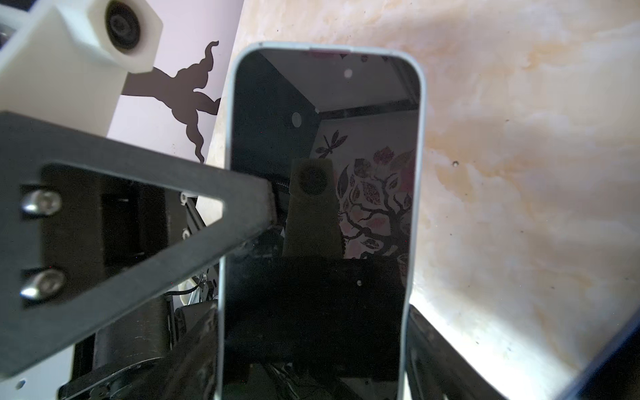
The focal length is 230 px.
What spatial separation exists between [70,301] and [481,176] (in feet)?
0.597

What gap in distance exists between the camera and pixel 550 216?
0.115 metres

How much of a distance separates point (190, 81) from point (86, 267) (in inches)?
19.38

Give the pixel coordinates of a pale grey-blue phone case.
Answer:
[419,137]

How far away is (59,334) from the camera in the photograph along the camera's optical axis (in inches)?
2.25

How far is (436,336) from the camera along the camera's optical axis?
0.250 feet

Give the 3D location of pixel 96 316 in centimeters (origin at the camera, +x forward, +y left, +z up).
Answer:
(6.0, 6.1, -2.9)

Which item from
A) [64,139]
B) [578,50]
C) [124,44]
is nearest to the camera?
[64,139]

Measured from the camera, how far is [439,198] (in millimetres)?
150

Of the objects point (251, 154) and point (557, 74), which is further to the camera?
point (557, 74)

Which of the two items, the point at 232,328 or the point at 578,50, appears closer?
the point at 232,328

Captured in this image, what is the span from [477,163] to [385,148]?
0.088 metres

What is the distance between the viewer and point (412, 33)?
6.65 inches

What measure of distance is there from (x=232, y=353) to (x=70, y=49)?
0.388ft

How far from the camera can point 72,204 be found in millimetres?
65

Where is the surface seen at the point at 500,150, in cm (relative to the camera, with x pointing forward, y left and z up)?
(13.0, -10.1, 2.7)

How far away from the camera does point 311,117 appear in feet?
0.266

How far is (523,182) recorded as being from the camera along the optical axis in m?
0.123
